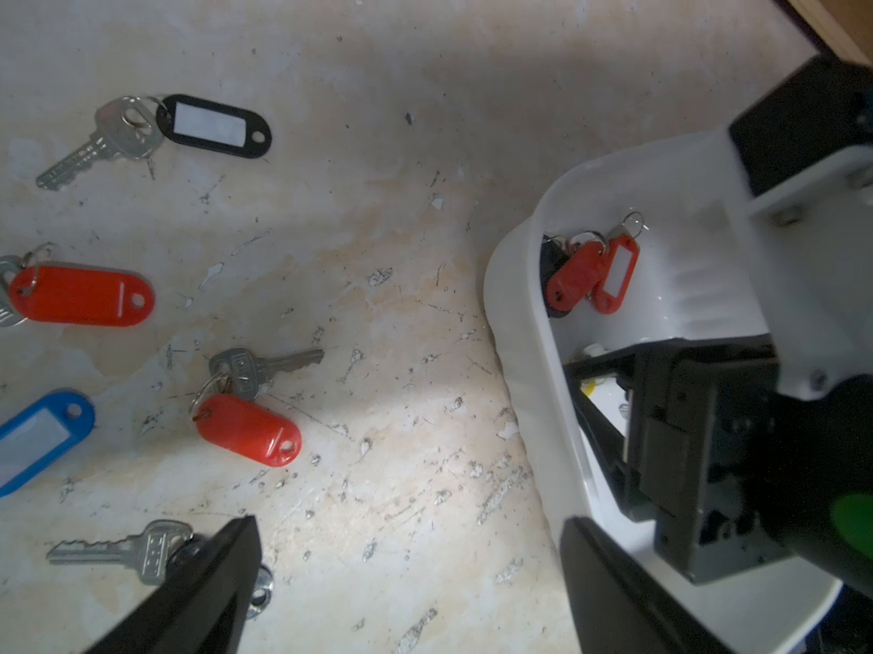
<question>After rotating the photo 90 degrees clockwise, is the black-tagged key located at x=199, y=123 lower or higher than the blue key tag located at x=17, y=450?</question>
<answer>lower</answer>
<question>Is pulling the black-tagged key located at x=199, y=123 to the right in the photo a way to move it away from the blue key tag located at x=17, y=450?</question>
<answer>yes</answer>
